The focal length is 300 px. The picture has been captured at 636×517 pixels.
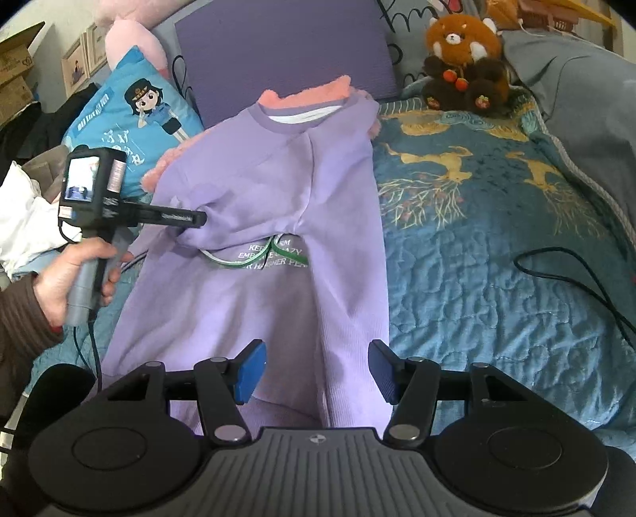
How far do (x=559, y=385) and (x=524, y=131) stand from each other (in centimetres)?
42.8

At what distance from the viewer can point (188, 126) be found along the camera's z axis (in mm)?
627

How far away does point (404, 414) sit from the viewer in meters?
0.062

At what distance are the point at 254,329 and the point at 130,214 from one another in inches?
6.51

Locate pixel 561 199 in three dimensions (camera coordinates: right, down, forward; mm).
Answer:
(275, -87, 240)

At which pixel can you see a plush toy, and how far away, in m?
[464, 59], 0.368 m

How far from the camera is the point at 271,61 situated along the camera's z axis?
53.1 centimetres

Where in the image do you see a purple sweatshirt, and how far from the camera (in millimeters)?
[278, 191], 348 millimeters

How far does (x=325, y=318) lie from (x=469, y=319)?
11.0cm

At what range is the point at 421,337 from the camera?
0.205 meters

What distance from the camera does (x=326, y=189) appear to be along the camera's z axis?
0.326 m

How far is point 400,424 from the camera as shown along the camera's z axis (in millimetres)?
58

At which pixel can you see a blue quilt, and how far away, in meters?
(497,246), 0.231 meters

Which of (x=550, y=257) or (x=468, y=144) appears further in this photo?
(x=468, y=144)

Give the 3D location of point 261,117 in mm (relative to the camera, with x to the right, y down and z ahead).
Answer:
(-92, -249, 407)

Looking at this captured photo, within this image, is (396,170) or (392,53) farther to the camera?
(392,53)

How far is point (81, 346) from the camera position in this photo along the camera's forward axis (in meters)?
0.358

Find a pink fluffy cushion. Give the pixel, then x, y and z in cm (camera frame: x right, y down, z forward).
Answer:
(306, 93), at (-2.4, -33.5, 46.2)

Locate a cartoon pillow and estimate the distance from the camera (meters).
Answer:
(134, 119), 0.552 meters

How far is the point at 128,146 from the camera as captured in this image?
564mm

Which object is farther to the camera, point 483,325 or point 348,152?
point 348,152

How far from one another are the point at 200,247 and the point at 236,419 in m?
0.317
